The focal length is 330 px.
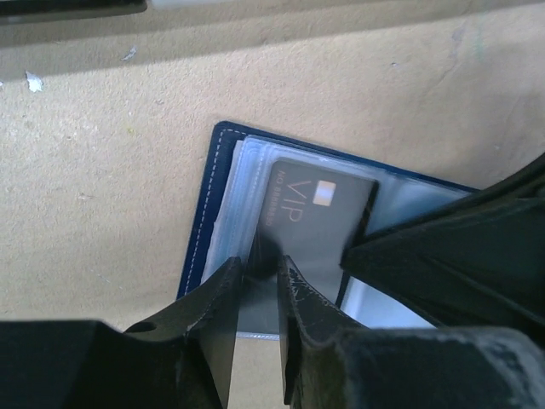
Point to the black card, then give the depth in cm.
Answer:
(319, 216), 15.9 cm

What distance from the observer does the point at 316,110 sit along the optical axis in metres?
0.153

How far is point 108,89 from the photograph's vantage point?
13.1cm

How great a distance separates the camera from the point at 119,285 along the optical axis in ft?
0.497

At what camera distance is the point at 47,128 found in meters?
0.129

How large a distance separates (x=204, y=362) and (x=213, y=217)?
9.2 centimetres

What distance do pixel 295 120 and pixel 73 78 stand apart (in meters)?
0.092

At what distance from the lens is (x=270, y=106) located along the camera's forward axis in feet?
0.485

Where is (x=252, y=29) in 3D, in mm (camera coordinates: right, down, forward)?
(-10, -75, 138)

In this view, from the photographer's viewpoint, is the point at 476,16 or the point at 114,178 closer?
the point at 114,178

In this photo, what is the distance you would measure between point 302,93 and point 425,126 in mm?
68

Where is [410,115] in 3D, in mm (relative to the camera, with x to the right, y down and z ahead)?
(67, -46, 165)

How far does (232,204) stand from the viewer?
15.1cm

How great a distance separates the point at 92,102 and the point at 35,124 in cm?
2.3

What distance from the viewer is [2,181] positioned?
0.130 metres

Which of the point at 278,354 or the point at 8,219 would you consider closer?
the point at 8,219

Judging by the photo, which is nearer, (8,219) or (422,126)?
(8,219)

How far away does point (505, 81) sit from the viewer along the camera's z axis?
6.84 inches
